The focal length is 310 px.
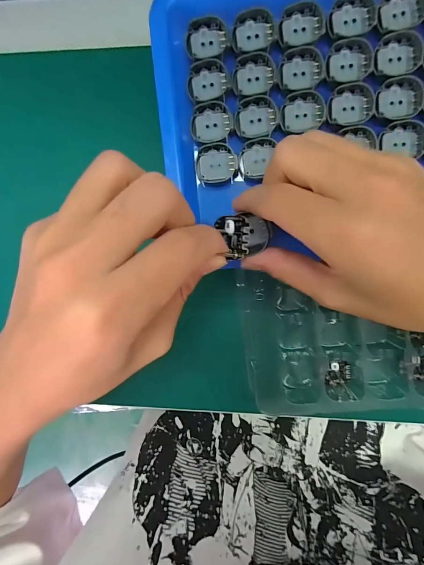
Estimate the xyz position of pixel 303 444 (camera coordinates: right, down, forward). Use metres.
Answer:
(0.088, 0.155, 0.298)

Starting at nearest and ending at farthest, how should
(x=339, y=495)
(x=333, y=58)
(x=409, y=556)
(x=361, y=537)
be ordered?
1. (x=333, y=58)
2. (x=409, y=556)
3. (x=361, y=537)
4. (x=339, y=495)

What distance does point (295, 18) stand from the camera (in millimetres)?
197

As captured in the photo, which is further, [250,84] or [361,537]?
[361,537]

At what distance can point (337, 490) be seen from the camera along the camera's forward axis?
0.28m

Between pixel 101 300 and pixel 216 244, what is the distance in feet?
0.18

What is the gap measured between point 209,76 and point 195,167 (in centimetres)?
5.9

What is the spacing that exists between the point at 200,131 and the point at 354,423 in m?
0.30

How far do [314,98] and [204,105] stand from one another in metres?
0.07

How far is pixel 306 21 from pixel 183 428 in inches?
13.10

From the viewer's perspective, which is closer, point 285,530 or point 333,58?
point 333,58

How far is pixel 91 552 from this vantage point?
0.655ft

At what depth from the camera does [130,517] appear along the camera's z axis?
218 millimetres

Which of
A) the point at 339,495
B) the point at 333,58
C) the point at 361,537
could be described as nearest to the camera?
the point at 333,58

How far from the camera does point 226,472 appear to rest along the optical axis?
10.95 inches

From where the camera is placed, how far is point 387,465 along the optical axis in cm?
29.7

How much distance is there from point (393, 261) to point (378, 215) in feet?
0.06

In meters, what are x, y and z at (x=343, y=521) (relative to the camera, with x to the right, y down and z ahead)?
(0.110, 0.199, 0.259)

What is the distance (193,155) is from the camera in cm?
21.2

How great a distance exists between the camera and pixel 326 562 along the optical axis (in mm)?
229

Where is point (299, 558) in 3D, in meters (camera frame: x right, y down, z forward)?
(0.066, 0.208, 0.234)

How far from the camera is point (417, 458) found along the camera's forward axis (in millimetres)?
293
